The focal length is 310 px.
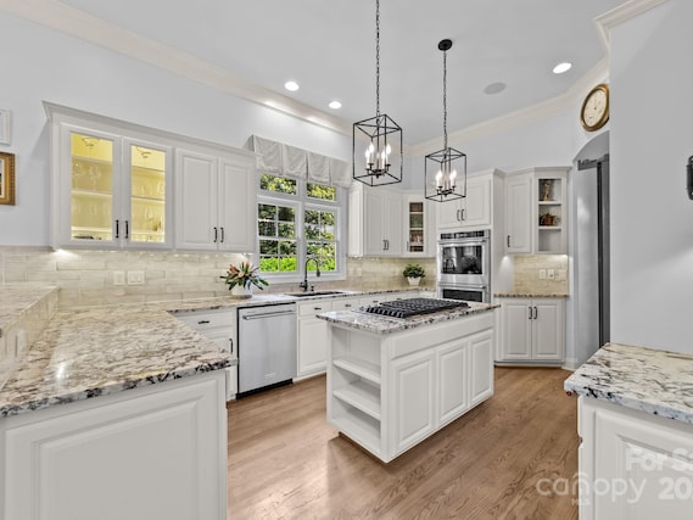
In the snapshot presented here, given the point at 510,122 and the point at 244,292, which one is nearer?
the point at 244,292

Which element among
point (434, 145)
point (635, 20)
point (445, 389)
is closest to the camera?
point (635, 20)

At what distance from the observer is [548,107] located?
3.93m

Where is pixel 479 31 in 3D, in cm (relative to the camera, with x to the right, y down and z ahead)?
(117, -201, 269)

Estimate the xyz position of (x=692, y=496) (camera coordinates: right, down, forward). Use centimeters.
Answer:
(89, 61, 76)

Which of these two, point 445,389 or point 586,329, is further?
point 586,329

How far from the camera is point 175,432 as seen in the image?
1.13 metres

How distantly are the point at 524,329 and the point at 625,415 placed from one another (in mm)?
3346

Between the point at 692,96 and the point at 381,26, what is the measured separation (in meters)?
2.27

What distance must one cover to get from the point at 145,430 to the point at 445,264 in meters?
4.07

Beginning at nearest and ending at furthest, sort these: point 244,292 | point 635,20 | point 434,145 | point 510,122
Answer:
1. point 635,20
2. point 244,292
3. point 510,122
4. point 434,145

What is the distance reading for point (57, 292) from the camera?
2.54 metres

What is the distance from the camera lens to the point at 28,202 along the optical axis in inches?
100

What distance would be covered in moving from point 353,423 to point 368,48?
3.25 meters

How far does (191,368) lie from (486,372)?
248cm

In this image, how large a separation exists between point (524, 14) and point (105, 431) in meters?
3.68

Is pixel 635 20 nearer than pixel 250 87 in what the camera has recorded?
Yes

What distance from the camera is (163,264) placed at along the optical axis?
3166 mm

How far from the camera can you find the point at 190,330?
5.64 ft

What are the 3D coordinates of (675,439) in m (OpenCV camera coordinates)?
(0.87, 0.47, 0.78)

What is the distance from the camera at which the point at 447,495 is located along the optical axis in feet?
5.70

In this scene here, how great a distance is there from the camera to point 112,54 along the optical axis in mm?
2907

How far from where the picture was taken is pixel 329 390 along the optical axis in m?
2.35
